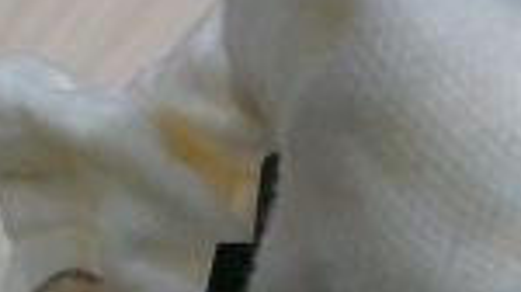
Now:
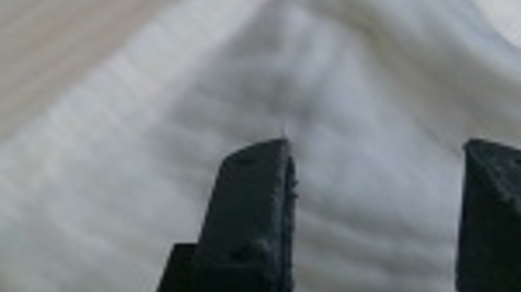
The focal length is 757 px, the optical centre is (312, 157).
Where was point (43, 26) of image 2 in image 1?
out of view
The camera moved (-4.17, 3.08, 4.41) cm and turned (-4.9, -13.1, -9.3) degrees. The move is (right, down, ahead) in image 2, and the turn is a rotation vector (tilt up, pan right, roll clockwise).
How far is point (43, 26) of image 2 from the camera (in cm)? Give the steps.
Match in image 1: out of view, so can't triangulate
Depth by eye ~ 19.5 cm
